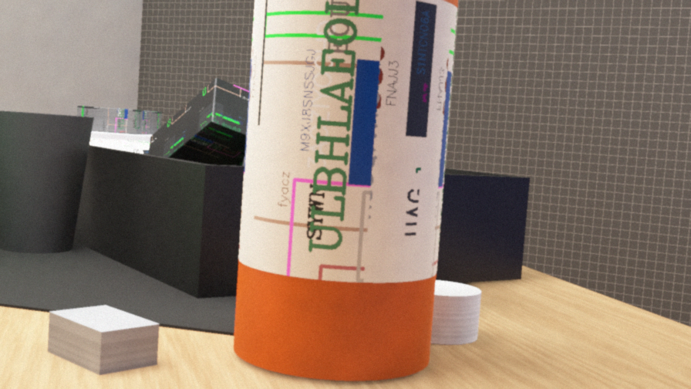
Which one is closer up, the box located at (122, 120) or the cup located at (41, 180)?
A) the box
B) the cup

B

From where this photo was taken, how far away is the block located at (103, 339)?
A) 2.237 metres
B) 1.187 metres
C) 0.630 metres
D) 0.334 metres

D

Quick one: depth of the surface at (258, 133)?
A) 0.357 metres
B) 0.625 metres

A

